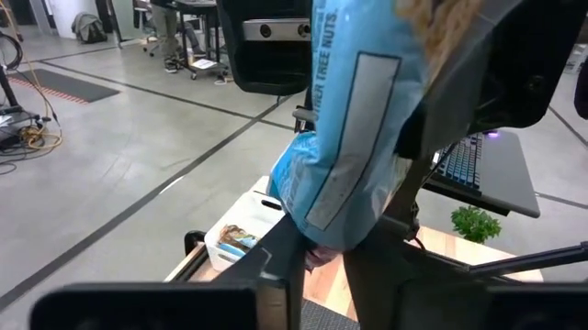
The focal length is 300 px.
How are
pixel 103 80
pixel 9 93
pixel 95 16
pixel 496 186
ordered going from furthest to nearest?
pixel 95 16
pixel 103 80
pixel 9 93
pixel 496 186

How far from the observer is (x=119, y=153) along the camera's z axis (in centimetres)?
250.4

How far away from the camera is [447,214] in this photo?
2125 millimetres

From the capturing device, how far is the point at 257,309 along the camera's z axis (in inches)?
1.38

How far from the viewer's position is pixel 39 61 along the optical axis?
4.14m

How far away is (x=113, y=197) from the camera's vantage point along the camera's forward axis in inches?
80.52

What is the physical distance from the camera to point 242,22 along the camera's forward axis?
0.470ft

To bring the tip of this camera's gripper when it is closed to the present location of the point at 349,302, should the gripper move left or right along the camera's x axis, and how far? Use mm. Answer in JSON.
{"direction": "right", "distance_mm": 97}

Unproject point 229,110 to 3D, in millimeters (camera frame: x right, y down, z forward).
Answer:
(-774, -659, 3415)

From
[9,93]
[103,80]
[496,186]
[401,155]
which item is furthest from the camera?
[103,80]

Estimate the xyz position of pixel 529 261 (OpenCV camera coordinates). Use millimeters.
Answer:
(434, 175, 548)

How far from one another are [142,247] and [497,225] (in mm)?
1988

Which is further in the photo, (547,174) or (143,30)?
(143,30)

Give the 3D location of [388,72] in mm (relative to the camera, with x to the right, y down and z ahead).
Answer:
(16, -16, 50)

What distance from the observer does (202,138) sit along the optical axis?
2.84 metres

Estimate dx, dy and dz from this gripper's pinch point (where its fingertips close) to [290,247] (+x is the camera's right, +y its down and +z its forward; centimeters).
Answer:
(-1.2, 0.0, -3.6)

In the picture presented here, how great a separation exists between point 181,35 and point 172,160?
2.39 meters

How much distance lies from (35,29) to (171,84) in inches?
126.97

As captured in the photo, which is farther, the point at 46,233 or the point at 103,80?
the point at 103,80

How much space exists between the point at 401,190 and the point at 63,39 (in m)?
6.64

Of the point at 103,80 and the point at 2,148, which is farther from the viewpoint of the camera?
the point at 103,80

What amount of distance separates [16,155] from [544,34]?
322.3 cm

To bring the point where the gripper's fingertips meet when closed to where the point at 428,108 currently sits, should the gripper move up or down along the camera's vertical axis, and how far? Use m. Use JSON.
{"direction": "up", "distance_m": 0.030}

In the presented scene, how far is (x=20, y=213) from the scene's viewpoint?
184.8 centimetres

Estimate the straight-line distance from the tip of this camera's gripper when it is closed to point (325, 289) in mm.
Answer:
563

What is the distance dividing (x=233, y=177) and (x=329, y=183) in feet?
7.69

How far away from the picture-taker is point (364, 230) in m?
0.08
